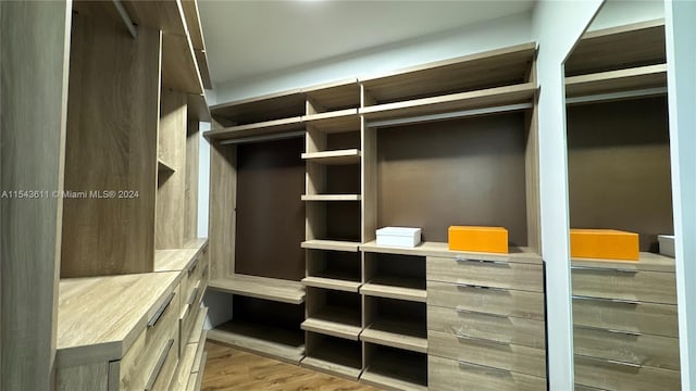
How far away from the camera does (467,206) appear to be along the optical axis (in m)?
1.90

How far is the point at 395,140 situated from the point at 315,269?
1.22 m

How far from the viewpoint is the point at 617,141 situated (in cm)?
80

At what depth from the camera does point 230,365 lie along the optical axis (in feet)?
6.60

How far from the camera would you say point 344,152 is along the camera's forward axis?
1.86 meters

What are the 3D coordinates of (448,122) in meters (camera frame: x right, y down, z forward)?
(0.74, -0.54, 1.95)

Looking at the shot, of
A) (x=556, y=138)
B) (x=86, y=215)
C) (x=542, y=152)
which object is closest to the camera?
(x=86, y=215)

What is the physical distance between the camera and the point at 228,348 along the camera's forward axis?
226cm

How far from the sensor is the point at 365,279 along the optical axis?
6.14 feet

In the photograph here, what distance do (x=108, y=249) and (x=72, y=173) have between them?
0.94ft

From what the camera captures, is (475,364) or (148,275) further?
(475,364)

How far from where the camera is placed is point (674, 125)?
0.56 meters

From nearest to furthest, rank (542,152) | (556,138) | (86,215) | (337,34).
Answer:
(86,215)
(556,138)
(542,152)
(337,34)

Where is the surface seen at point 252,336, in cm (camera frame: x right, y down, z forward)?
(-84, 124, 233)

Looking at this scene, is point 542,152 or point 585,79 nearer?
point 585,79

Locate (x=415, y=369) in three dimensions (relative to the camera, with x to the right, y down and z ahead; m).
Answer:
(0.47, 1.22, 1.85)

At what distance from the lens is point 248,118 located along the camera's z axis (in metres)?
2.70

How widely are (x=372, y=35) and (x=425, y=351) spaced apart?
2122mm

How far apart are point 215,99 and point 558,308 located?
3076 mm

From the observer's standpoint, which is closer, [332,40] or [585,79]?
[585,79]

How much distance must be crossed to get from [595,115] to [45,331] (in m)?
1.59

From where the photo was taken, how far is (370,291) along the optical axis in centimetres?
175

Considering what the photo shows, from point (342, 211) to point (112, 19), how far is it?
1731mm
